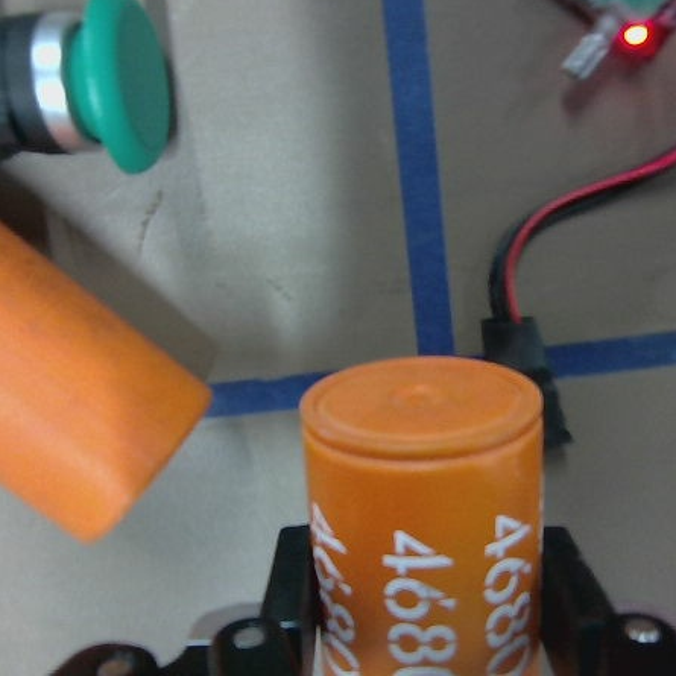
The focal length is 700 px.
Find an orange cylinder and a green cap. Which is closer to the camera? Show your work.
Orange cylinder: at (426, 444), depth ≈ 11.1 cm
Green cap: at (117, 87), depth ≈ 14.7 cm
Comparison: 11.1 < 14.7
Closer to the camera: orange cylinder
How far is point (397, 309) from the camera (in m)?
0.191
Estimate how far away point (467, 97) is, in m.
0.178
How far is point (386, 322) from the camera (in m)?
0.192
